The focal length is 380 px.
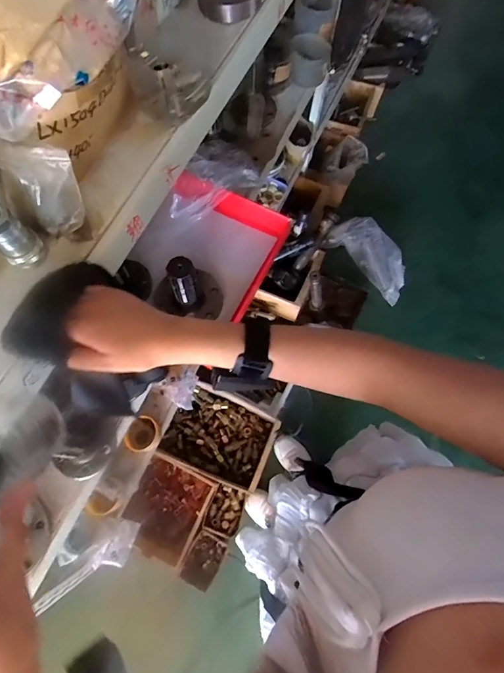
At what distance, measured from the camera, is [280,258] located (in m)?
1.312

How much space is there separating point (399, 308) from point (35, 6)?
4.832 feet

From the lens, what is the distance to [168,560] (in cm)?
113.6

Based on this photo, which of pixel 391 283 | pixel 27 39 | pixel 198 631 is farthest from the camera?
pixel 391 283

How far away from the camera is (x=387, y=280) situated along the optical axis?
1.528m

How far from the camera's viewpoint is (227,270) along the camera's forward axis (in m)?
0.821

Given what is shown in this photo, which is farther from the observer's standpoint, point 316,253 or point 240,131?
point 316,253

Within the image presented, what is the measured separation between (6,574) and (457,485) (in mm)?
283

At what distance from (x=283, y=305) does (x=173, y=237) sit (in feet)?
2.081

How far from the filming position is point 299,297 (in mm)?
1367

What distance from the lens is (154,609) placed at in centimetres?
106.5

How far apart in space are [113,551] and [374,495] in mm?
871

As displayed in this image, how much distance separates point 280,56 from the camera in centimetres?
93.3

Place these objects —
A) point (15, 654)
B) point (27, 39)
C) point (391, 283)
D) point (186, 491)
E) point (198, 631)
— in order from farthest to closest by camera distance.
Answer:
point (391, 283) > point (186, 491) > point (198, 631) > point (27, 39) > point (15, 654)

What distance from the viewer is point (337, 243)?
5.284ft

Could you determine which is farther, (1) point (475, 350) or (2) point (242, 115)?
(1) point (475, 350)

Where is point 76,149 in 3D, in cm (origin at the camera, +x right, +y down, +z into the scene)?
(-17.5, -18.7, 37.7)

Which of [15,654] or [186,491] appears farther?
[186,491]

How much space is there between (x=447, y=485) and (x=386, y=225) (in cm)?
253.1

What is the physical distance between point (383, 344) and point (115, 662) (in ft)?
1.085

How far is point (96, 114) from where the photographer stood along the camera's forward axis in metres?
0.369

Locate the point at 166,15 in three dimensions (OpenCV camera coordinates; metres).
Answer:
(-0.111, -0.419, 0.485)

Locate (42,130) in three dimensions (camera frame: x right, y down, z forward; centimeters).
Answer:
(-18.8, -18.5, 33.7)
